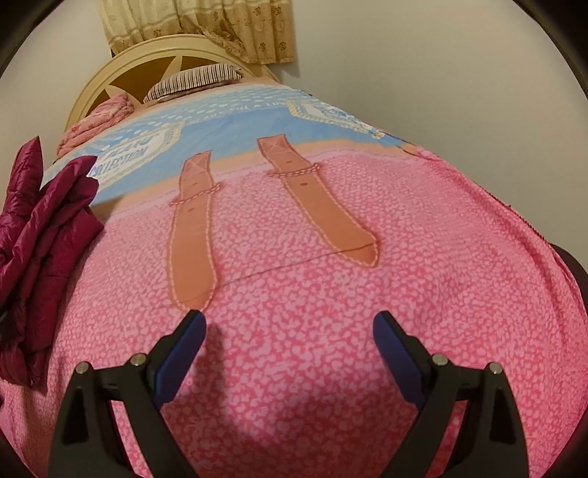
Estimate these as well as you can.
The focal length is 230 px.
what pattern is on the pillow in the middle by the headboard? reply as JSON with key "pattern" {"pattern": "stripes"}
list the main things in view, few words bed, bedspread, pillow, maroon fabric item, curtain, gripper fingers
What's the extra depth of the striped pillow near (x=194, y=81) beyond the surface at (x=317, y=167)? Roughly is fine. Relative to the camera, the striped pillow near (x=194, y=81) is deeper than the surface at (x=317, y=167) by 721 mm.
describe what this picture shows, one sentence A gripper with two dark fingers is over a bed with a pink and blue printed cover, with a bunched maroon fabric item on the left and a curtain behind the curved headboard.
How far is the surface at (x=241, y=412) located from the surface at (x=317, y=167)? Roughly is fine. The surface at (x=317, y=167) lies at a distance from the surface at (x=241, y=412) of about 266 mm.
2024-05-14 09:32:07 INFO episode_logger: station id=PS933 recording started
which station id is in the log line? The station id is PS933.
